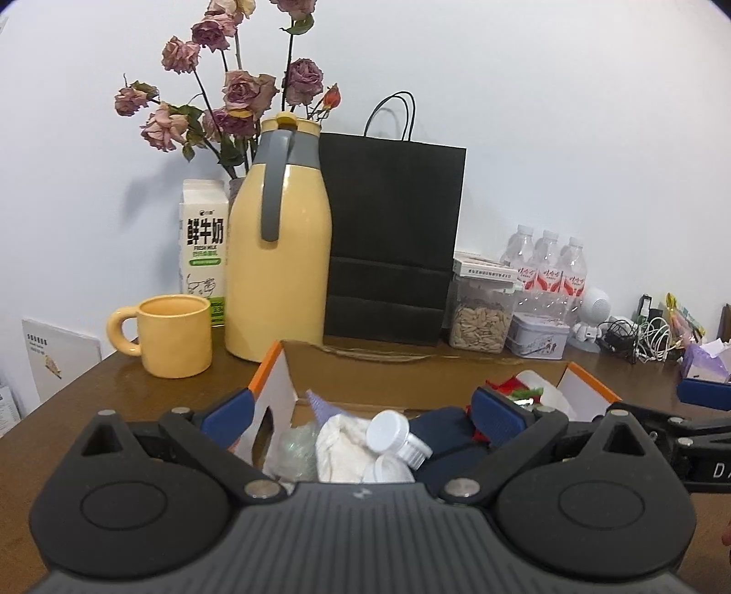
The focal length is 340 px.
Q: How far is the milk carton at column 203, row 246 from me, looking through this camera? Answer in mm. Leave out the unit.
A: 478
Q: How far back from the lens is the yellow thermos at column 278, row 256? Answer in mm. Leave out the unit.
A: 392
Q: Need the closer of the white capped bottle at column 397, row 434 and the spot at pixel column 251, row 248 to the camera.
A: white capped bottle at column 397, row 434
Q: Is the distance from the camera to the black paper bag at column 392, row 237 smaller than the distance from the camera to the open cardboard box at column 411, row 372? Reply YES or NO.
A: NO
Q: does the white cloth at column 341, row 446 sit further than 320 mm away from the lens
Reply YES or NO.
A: NO
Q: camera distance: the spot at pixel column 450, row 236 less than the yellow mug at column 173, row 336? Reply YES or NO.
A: NO
